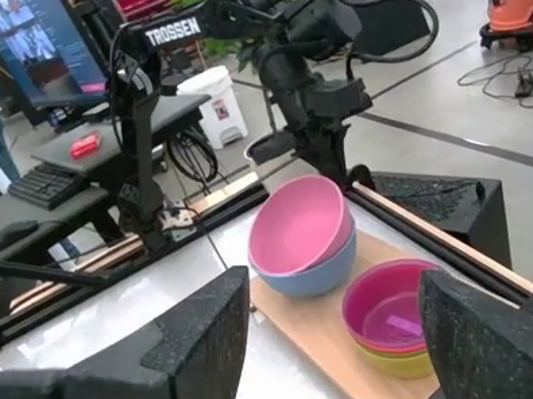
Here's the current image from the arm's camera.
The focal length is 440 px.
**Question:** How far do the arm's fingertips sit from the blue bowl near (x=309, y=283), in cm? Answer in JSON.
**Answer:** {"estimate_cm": 44.1}

